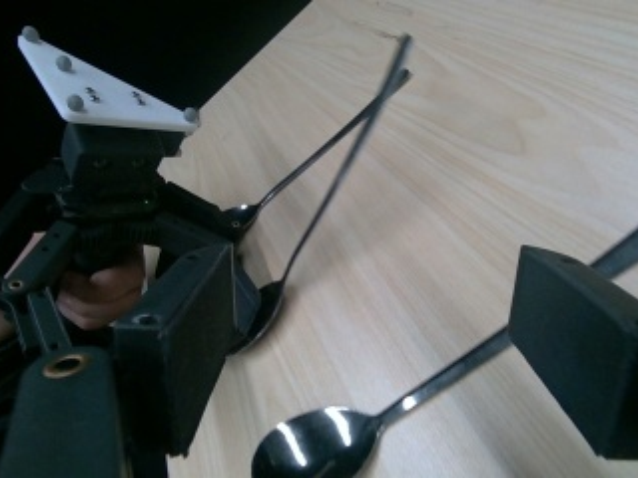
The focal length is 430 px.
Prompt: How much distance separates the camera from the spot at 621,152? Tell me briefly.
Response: Close to 17.0 cm.

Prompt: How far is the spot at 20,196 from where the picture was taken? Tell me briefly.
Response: Close to 21.7 cm.

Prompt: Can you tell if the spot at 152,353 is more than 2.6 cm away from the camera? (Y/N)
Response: Y

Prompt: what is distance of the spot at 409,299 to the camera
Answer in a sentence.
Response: The camera is 19.2 cm from the spot at 409,299.

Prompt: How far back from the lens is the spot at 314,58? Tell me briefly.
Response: Roughly 37.8 cm.

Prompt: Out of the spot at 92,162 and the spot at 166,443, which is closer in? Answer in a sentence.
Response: The spot at 166,443 is nearer the lens.

